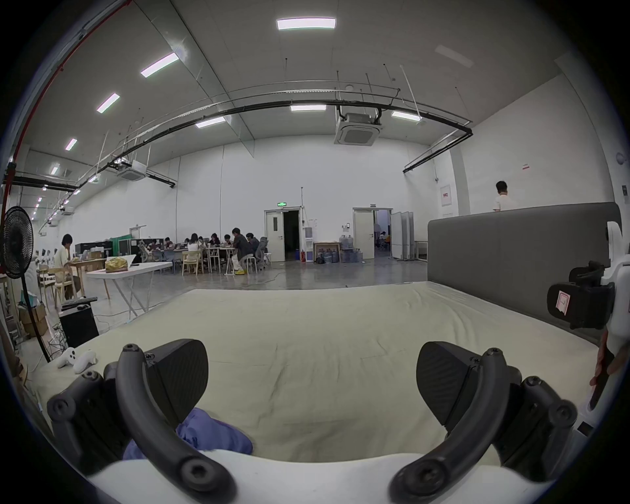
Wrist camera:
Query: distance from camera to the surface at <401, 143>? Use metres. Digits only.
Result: 7.21
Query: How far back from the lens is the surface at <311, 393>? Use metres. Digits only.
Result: 0.37
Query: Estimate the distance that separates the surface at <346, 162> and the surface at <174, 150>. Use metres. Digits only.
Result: 7.88
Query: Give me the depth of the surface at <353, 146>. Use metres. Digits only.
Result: 7.18
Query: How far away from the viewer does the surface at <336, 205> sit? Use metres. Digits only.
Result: 7.37
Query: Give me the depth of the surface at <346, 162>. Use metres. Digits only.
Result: 7.24
